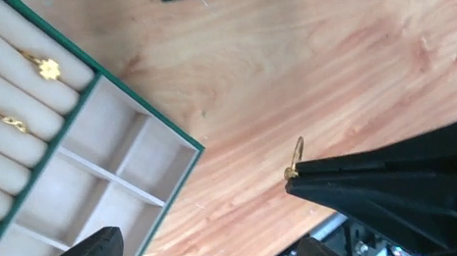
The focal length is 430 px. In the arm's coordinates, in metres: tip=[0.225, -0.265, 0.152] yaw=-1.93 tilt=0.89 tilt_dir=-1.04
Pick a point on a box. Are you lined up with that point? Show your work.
Box: at (24, 155)
Going straight down, the gripper lands at: (72, 174)
Offset right in the image ≈ -0.029 m
Offset up in the image ≈ 0.016 m
Image right, in the arm's axes = (cos(yaw), sin(yaw)) = (cos(-1.93), sin(-1.93)) = (-0.352, -0.936)
Image up, in the arm's axes = (-sin(yaw), cos(yaw)) = (0.936, -0.352)
Move = offset right × image right + offset up × image up = -0.029 × (-0.352, -0.936) + 0.016 × (0.936, -0.352) = (0.025, 0.022) m
Goal = tip + move = (0.225, -0.265) + (0.025, 0.022) = (0.250, -0.243) m
Distance to move = √(0.025² + 0.022²) = 0.033 m
Lined up (within 0.02 m)? 0.033 ≥ 0.02, so no
